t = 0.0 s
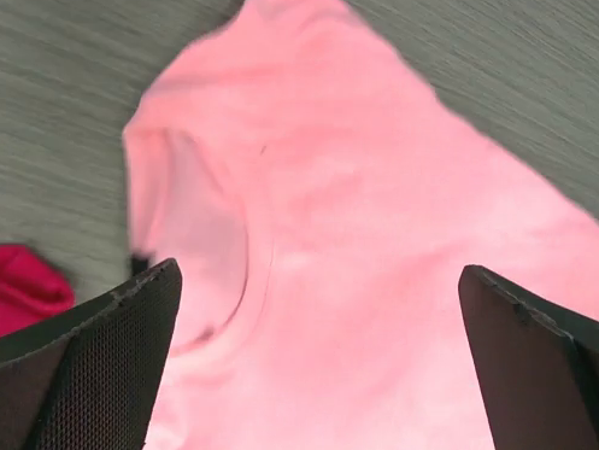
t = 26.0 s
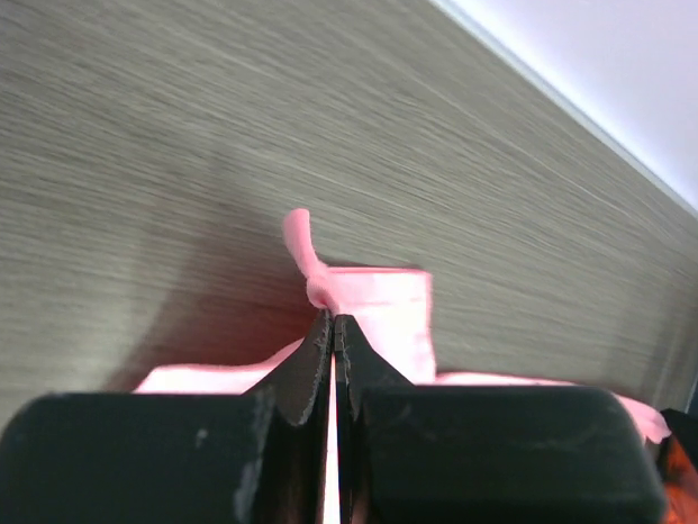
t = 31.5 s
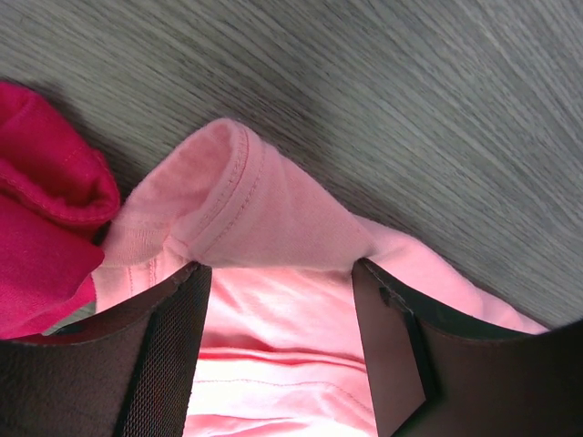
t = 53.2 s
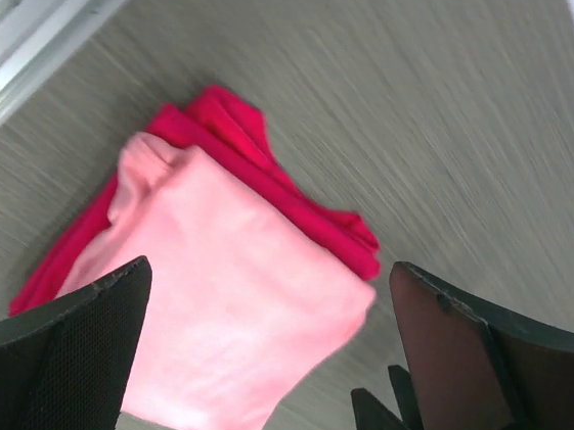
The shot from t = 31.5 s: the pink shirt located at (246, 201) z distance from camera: 12.2 centimeters
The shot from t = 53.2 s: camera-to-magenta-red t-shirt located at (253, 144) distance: 30.5 centimeters
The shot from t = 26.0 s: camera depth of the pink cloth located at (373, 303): 25.9 centimeters
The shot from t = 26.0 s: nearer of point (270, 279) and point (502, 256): point (270, 279)
